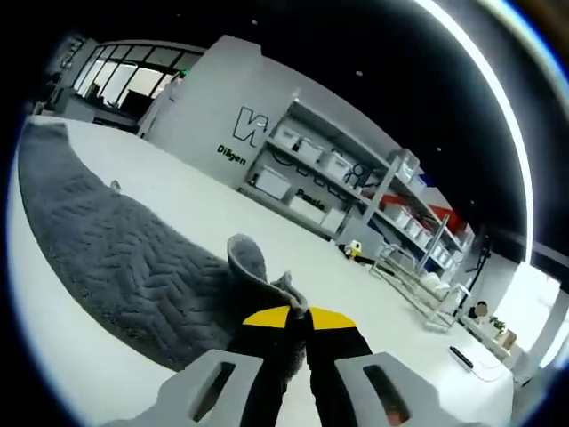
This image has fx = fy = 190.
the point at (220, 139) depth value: 2.02 m.
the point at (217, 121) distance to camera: 1.95 m.
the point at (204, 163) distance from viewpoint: 2.06 m.
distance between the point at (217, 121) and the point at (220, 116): 0.08 m.
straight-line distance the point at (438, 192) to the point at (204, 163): 3.29 m.
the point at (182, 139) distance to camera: 1.93 m.
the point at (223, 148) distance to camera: 2.04 m.
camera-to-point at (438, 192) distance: 2.22 m.
